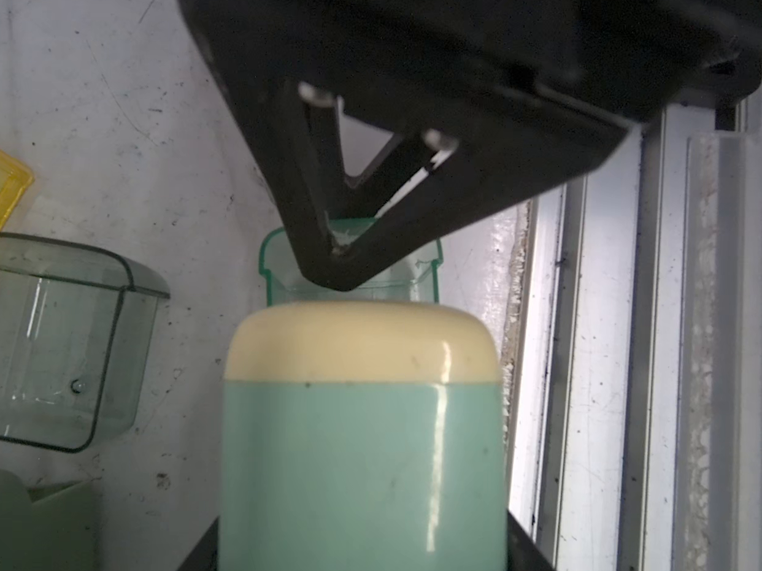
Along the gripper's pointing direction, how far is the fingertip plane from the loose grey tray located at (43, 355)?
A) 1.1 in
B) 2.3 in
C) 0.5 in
B) 2.3 in

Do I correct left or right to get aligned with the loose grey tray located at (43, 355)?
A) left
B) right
A) left

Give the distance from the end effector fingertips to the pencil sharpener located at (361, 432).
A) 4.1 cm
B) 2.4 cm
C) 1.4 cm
A) 4.1 cm

